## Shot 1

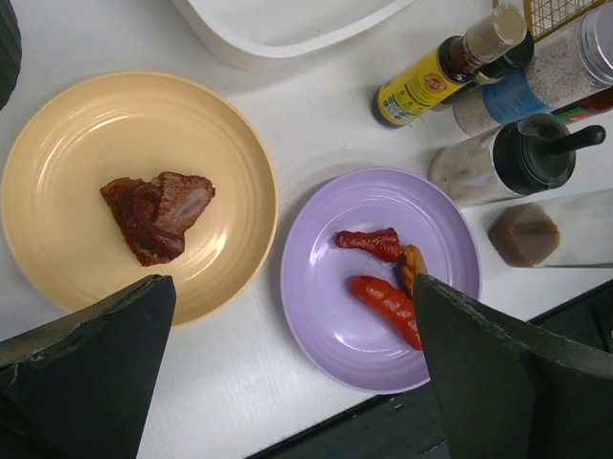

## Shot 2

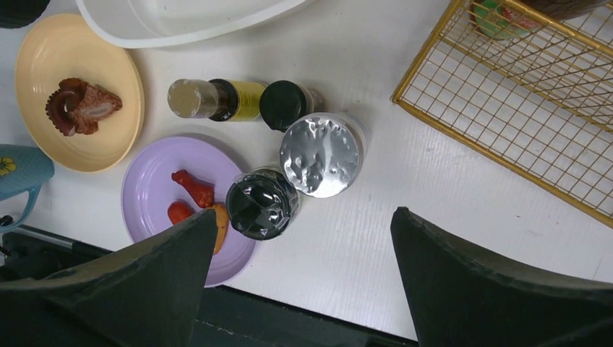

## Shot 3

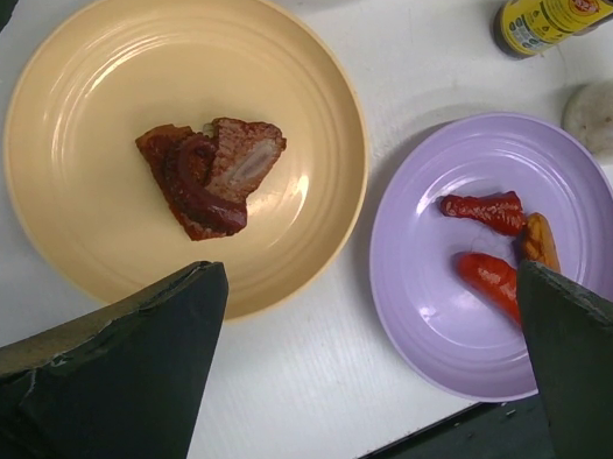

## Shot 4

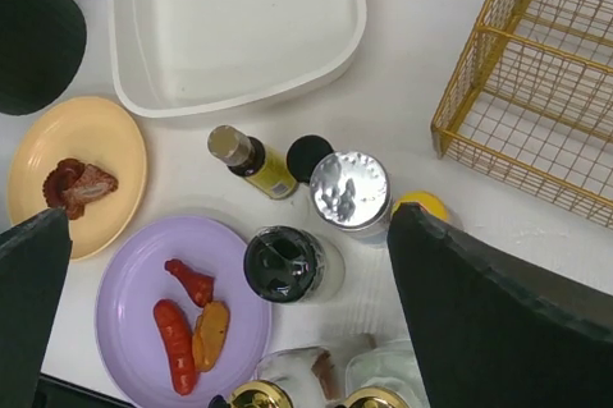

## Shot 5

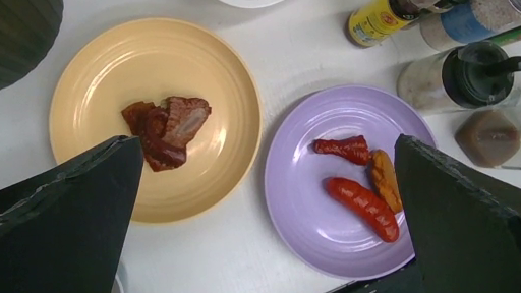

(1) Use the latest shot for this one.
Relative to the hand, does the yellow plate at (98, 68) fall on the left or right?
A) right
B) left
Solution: B)
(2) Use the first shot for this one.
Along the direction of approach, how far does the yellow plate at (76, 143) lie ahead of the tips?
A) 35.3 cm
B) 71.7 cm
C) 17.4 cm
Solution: C)
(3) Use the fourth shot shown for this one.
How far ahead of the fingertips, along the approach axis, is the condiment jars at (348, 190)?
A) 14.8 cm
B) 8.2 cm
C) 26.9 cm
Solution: A)
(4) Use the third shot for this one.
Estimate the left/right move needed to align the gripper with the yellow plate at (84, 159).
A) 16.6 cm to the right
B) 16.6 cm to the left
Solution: B)
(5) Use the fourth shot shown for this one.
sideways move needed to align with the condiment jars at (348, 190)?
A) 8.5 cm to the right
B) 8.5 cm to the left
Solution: A)
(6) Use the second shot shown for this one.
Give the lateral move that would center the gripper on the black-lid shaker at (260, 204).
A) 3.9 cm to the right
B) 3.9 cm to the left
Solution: B)
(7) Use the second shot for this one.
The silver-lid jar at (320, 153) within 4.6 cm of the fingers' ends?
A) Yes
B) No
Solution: B)
